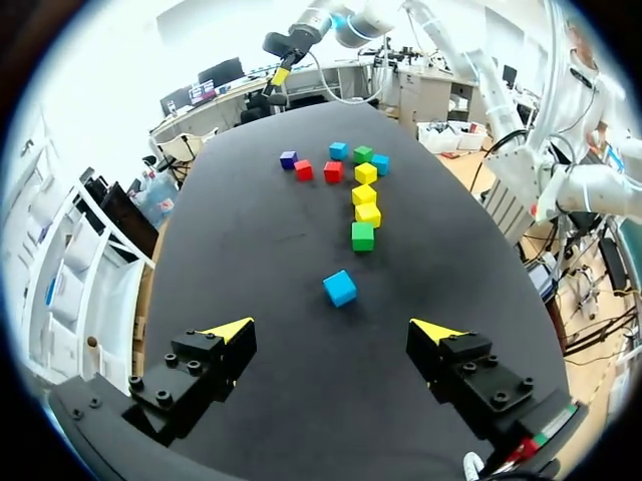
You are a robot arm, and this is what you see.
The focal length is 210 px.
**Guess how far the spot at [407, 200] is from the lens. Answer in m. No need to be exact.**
0.36m

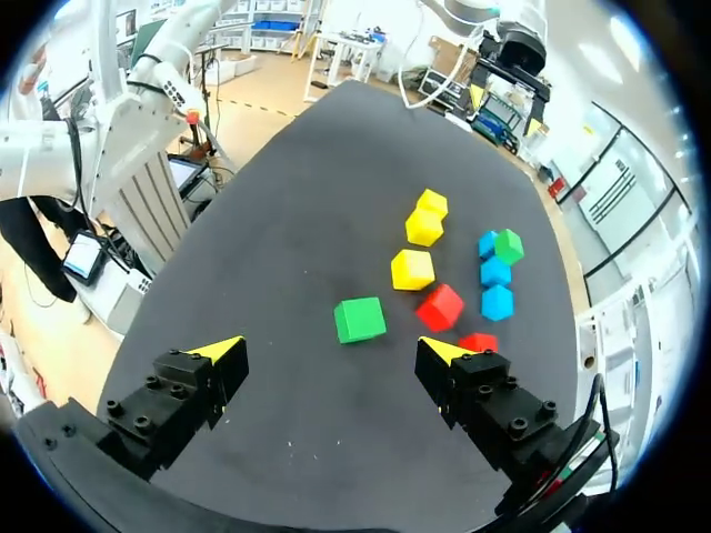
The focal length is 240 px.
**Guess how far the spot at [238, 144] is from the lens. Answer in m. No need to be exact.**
1.44m

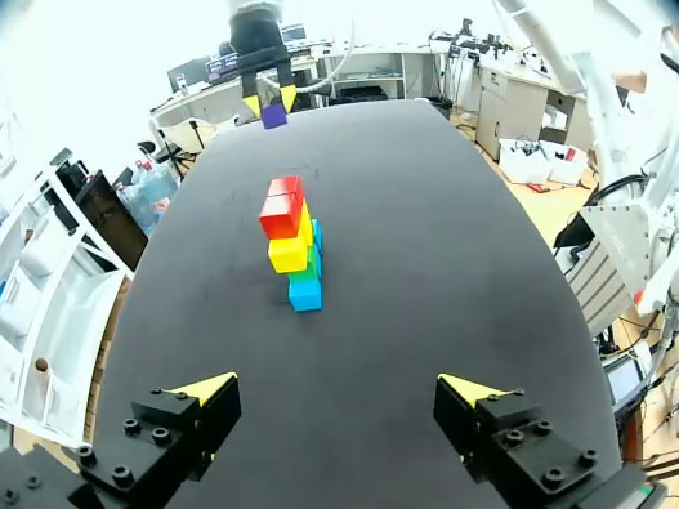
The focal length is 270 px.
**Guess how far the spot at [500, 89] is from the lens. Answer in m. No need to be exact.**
1.43m

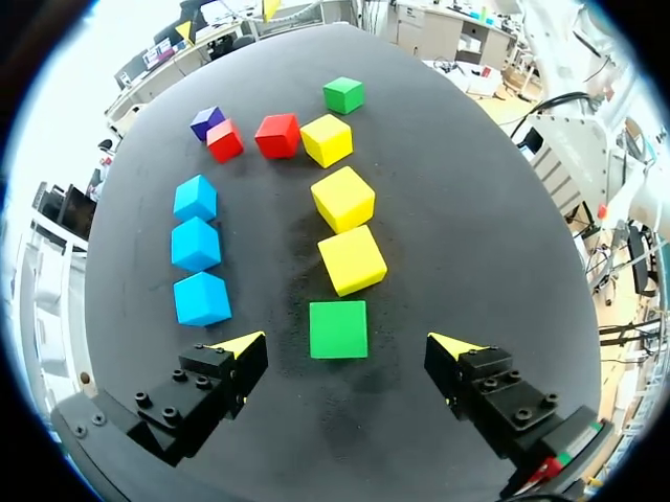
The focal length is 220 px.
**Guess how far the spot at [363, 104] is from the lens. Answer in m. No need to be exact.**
0.21m

